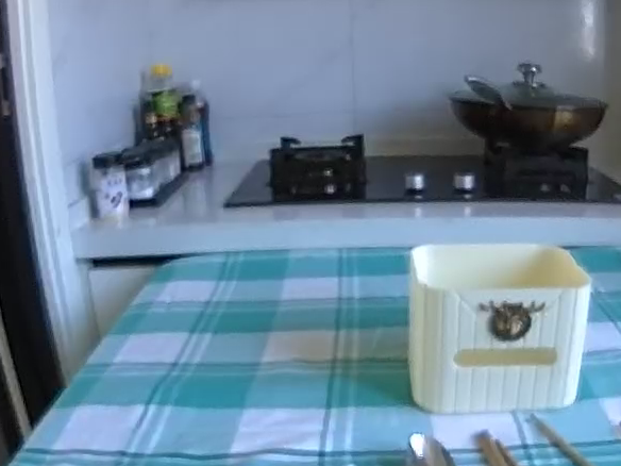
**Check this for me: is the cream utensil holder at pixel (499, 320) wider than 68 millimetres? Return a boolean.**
true

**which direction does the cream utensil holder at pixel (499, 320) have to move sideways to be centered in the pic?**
left

